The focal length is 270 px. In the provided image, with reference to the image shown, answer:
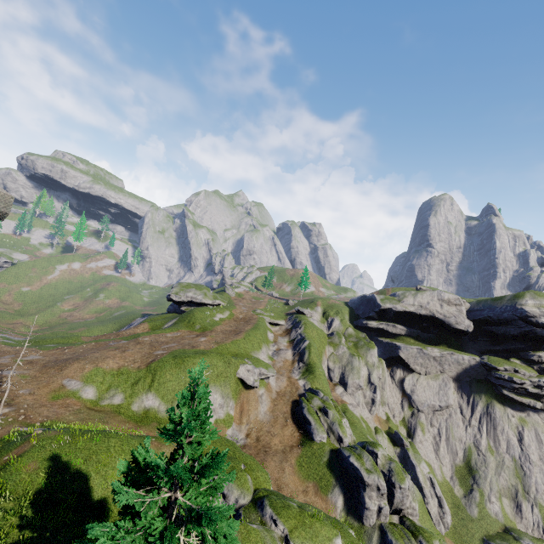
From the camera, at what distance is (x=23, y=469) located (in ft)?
53.5

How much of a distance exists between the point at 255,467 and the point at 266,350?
25.6 meters

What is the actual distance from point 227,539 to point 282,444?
2472cm

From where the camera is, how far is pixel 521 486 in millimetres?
46406

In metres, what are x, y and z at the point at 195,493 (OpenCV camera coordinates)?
(-2.86, 8.23, 10.11)

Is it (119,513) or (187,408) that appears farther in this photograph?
(119,513)

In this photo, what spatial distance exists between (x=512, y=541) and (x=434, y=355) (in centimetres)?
2850

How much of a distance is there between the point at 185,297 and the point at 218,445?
43.0 m

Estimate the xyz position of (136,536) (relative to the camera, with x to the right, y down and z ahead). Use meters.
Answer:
(-4.46, 8.71, 8.95)

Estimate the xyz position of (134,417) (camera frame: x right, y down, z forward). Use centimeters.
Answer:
(-1490, 1583, 2953)

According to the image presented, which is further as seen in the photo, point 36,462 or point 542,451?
point 542,451

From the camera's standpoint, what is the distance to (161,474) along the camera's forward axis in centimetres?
851

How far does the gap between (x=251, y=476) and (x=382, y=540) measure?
573 inches

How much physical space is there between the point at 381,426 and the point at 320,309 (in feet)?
94.5

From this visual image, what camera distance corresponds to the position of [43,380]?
98.0 feet

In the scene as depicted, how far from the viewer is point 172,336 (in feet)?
148

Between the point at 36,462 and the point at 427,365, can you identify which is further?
the point at 427,365

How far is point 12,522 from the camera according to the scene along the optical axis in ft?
46.0

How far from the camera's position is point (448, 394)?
55469 mm

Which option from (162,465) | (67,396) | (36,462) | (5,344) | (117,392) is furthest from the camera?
(5,344)

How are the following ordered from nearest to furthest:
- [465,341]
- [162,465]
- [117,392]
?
[162,465]
[117,392]
[465,341]

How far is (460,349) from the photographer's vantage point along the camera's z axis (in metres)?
63.5

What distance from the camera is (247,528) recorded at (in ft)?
51.2
